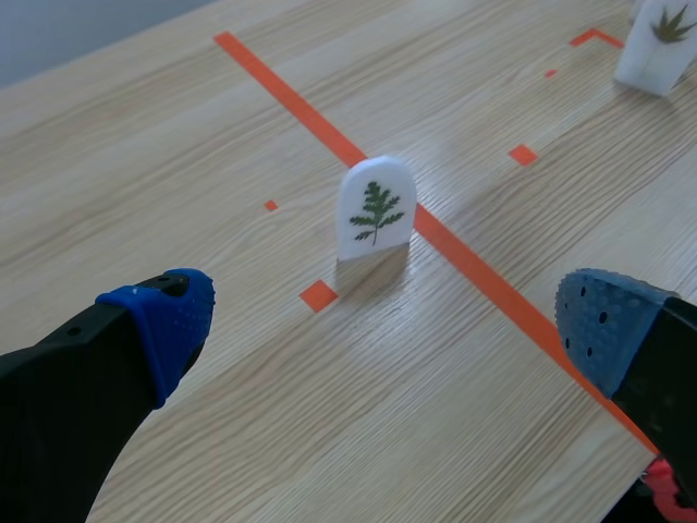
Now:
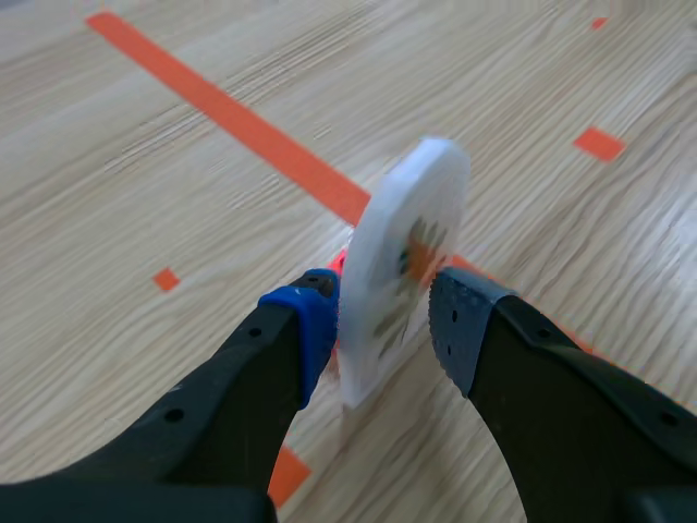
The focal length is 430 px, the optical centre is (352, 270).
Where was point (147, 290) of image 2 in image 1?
[261, 210]
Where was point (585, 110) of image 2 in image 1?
[522, 133]
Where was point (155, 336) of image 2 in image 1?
[265, 232]
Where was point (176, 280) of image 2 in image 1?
[276, 206]
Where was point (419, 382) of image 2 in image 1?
[394, 266]
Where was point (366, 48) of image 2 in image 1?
[395, 77]
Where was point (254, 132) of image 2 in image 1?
[321, 127]
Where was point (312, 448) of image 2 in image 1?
[339, 287]
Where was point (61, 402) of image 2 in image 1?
[221, 257]
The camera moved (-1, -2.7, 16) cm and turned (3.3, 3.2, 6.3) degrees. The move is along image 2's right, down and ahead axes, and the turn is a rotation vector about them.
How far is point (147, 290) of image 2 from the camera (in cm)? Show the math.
Same point in image 1: (261, 210)
Lens distortion: small
Corrected for the turn = (261, 210) rotated by (-3.3, -3.2, -6.3) degrees = (231, 246)
Disparity in x = 231 - 147 = 84 px
Pixels from centre = 231 - 352 = -121 px
Depth = (focal length · move right - pixels from centre · move ahead) / disparity = (430 · (-1) - (-121) · 16) / 84 = (-430 - (-1936)) / 84 = 1506 / 84 = 17.9 cm
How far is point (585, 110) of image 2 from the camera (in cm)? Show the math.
Same point in image 1: (522, 133)
Lens distortion: small
Corrected for the turn = (522, 133) rotated by (-3.3, -3.2, -6.3) degrees = (478, 146)
Disparity in x = 478 - 585 = -107 px
Pixels from centre = 478 - 352 = 126 px
Depth = (focal length · move right - pixels from centre · move ahead) / disparity = (430 · (-1) - 126 · 16) / (-107) = (-430 - 2016) / (-107) = -2446 / (-107) = 22.9 cm
